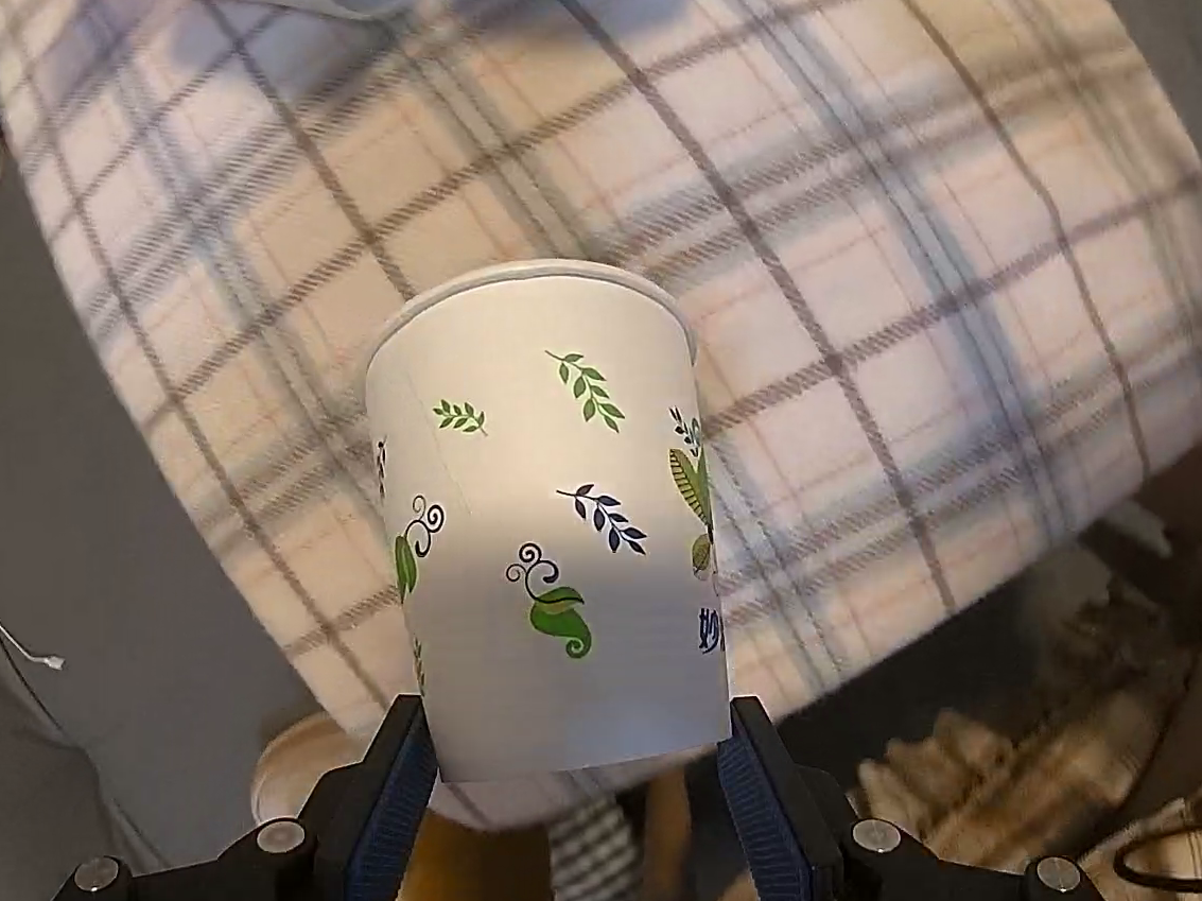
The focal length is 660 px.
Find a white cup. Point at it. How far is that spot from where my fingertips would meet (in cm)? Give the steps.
Where the fingertips would meet: at (574, 716), depth ≈ 13.1 cm
White cup: at (532, 401), depth ≈ 10.0 cm
Forward = object depth - fingertip depth = 10.0 - 13.1 = -3.1 cm
Right of the fingertips ≈ -0.7 cm
Down from the fingertips ≈ -5.7 cm
Straight-line distance = sqrt(forward^2 + right^2 + down^2) = sqrt((-3.1)^2 + (-0.7)^2 + (-5.7)^2) = 6.5 cm
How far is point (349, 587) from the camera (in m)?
0.212
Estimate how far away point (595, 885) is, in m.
0.519
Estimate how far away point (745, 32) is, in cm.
14.2
